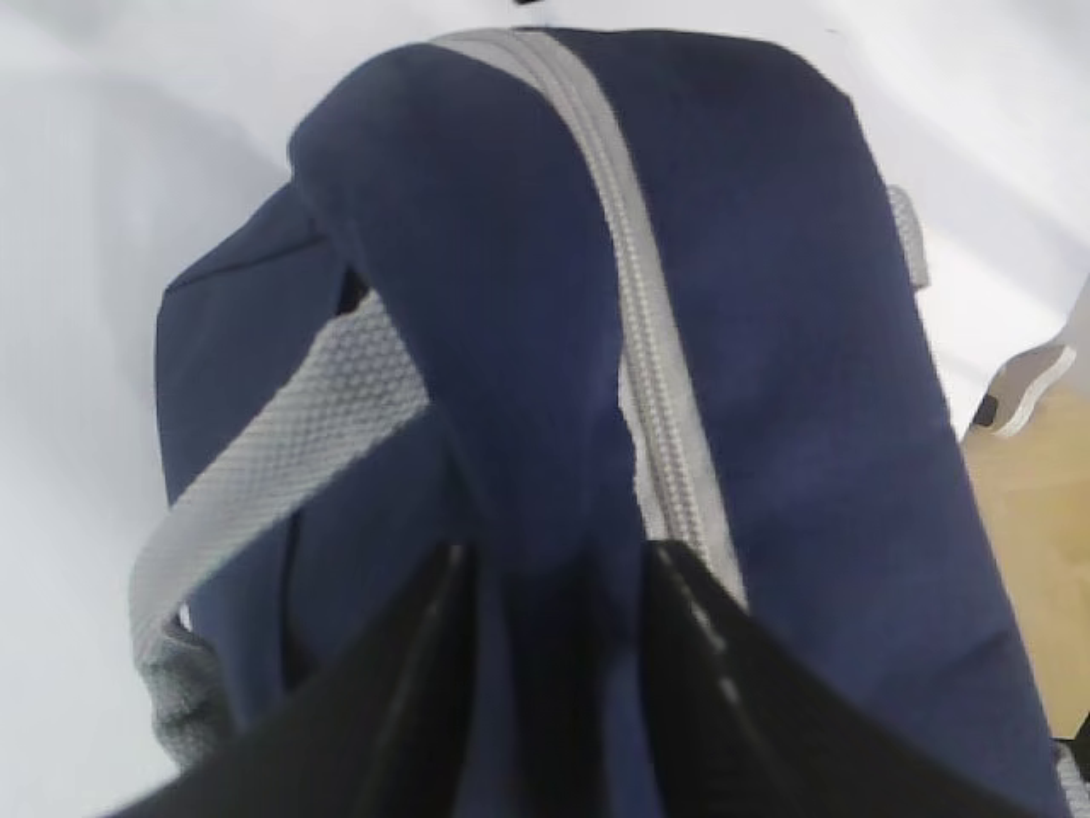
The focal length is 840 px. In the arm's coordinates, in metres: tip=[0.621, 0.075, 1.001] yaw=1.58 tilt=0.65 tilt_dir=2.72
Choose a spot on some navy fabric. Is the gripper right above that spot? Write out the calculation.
Navy fabric: pixel (556, 571)
Where the gripper would land: (564, 628)
Gap right in the picture ≈ -0.004 m
Gap up in the picture ≈ 0.008 m
Picture right, in the arm's axes = (cos(yaw), sin(yaw)) = (cos(1.58), sin(1.58)) = (-0.009, 1.000)
Picture up, in the arm's axes = (-sin(yaw), cos(yaw)) = (-1.000, -0.009)
Move = gap right × picture right + gap up × picture up = -0.004 × (-0.009, 1.000) + 0.008 × (-1.000, -0.009) = (-0.008, -0.004) m
Target = tip + move = (0.621, 0.075) + (-0.008, -0.004) = (0.613, 0.071) m
Distance to move = √((-0.008)² + (-0.004)²) = 0.009 m
Lined up (within 0.02 m)? 0.009 < 0.02, so yes
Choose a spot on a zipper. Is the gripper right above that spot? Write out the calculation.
Zipper: pixel (654, 375)
Where the gripper would land: (564, 628)
Gap right in the picture ≈ 0.012 m
Gap up in the picture ≈ 0.037 m
Picture right, in the arm's axes = (cos(yaw), sin(yaw)) = (cos(1.58), sin(1.58)) = (-0.009, 1.000)
Picture up, in the arm's axes = (-sin(yaw), cos(yaw)) = (-1.000, -0.009)
Move = gap right × picture right + gap up × picture up = 0.012 × (-0.009, 1.000) + 0.037 × (-1.000, -0.009) = (-0.037, 0.012) m
Target = tip + move = (0.621, 0.075) + (-0.037, 0.012) = (0.584, 0.087) m
Distance to move = √((-0.037)² + 0.012²) = 0.039 m
Lined up (within 0.02 m)? 0.039 ≥ 0.02, so no
